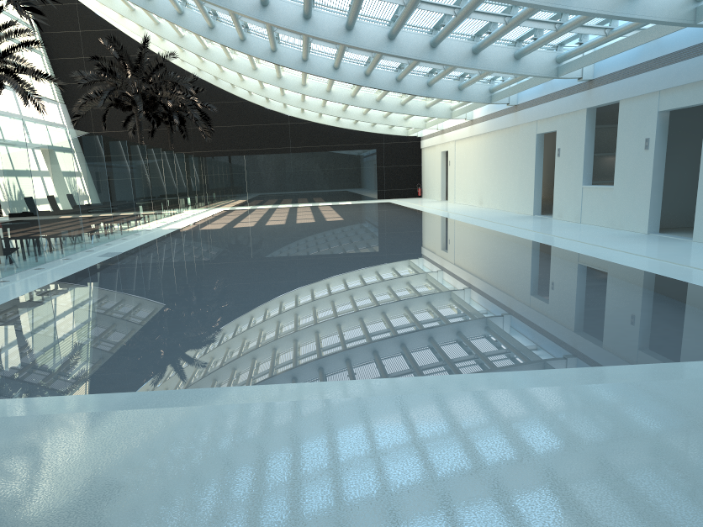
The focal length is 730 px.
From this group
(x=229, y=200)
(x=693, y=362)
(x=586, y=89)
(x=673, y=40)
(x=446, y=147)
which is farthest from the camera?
(x=229, y=200)

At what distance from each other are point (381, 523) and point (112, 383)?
3.20m

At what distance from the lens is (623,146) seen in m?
16.3

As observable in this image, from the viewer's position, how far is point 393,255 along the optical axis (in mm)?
13533

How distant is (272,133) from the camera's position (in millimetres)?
42090

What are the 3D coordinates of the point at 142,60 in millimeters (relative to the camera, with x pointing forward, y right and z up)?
(29714, -7962, 7538)

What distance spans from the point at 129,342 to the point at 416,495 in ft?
14.7

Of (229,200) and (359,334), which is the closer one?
(359,334)

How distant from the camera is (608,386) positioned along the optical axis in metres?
4.72

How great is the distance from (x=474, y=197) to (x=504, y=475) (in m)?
27.4

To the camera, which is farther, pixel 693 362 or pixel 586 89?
pixel 586 89

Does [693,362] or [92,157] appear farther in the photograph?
[92,157]

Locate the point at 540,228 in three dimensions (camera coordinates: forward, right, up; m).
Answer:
(17.74, 4.40, 0.78)

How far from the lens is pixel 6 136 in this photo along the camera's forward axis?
13242 millimetres

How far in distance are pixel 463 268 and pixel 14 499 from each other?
8.79m

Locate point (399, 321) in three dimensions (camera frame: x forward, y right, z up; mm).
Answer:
(7400, 477, -580)

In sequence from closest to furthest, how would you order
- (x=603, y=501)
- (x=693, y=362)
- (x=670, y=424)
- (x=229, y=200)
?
(x=603, y=501)
(x=670, y=424)
(x=693, y=362)
(x=229, y=200)

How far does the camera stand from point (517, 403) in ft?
14.6

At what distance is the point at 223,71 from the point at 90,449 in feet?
108

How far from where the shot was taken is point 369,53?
68.0 feet

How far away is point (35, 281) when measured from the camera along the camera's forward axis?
39.2 feet

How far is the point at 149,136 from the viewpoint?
40.6 meters

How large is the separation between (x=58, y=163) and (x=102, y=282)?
555 centimetres
